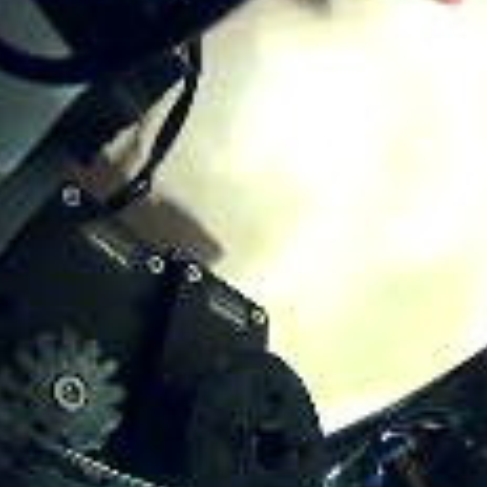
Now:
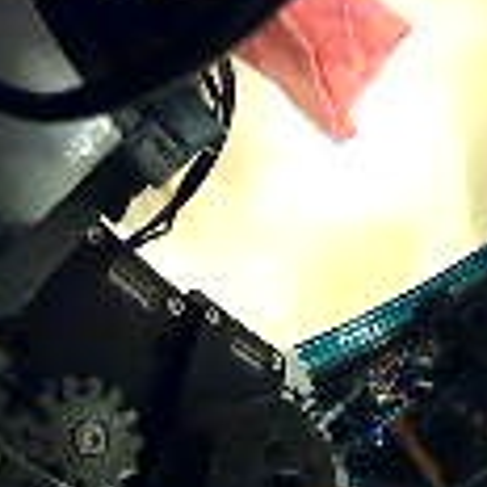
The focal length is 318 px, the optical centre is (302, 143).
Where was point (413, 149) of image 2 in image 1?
[472, 202]
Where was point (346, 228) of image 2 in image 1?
[365, 323]
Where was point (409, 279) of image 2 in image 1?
[441, 364]
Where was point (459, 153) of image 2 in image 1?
out of view
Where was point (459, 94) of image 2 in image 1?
out of view
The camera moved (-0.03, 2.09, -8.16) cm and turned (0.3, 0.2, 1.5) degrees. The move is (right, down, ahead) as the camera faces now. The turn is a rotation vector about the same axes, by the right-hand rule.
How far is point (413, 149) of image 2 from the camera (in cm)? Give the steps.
In image 1: (472, 202)
Lens distortion: too large to triangulate
Depth ≈ 21.1 cm
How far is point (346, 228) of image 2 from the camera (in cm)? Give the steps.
In image 1: (365, 323)
Lens distortion: too large to triangulate
Depth ≈ 20.6 cm
